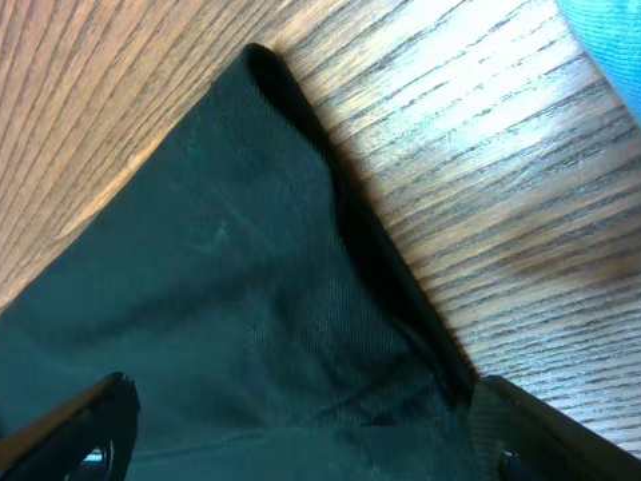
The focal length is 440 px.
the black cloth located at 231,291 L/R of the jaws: left
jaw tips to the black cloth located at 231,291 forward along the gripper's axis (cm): 6.5
